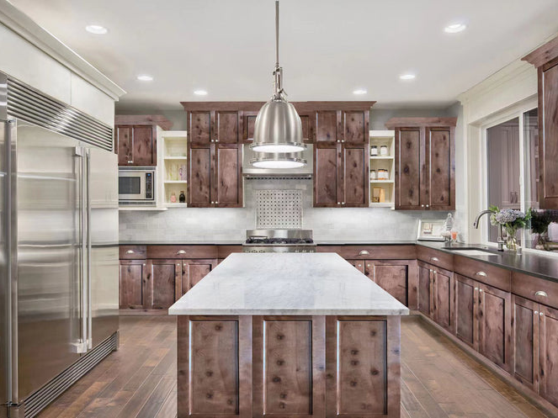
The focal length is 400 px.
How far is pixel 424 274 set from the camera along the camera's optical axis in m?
4.97

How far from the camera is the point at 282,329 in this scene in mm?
1986

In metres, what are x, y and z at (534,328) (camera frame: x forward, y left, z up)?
(2.73, -1.76, -0.82)

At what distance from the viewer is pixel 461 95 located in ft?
16.7

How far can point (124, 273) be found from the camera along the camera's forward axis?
5.27m

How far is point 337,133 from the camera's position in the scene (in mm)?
5425

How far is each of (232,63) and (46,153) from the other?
199cm

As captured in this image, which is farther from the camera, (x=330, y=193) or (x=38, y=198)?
(x=330, y=193)

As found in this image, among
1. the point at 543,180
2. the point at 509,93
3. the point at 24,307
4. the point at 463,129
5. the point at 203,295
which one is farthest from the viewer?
the point at 463,129

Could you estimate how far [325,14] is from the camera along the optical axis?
3015 millimetres

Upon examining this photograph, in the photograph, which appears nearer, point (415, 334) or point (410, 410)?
point (410, 410)

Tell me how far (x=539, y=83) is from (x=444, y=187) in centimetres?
236

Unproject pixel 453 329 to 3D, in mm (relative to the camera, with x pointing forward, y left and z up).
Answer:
(4074, -1779, -1228)

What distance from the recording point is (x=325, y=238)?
589 centimetres

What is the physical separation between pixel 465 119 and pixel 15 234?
4944mm

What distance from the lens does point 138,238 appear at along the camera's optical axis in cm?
595

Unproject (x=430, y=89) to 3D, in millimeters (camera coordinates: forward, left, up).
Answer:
(4880, -1850, 1459)

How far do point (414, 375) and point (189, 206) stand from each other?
3.49 m

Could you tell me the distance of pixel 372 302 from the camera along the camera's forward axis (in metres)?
1.91

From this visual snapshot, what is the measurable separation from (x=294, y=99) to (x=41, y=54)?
3156 mm

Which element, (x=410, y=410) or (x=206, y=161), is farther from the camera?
(x=206, y=161)

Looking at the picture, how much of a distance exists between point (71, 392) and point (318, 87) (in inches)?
153

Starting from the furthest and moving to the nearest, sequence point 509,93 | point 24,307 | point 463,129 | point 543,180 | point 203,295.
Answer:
point 463,129 → point 509,93 → point 543,180 → point 24,307 → point 203,295
